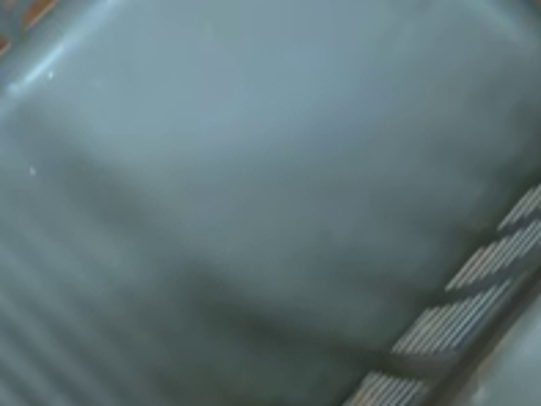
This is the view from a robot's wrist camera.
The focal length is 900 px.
Judging by eye, the surface at (344, 316) is 0.423 metres from the camera.
Judging by eye, the surface at (45, 305) is 0.439 metres from the camera.
Judging by eye, the grey basket located at (262, 242) is 0.435 metres from the camera.
Judging by eye, the surface at (484, 363) is 0.144 metres from the camera.
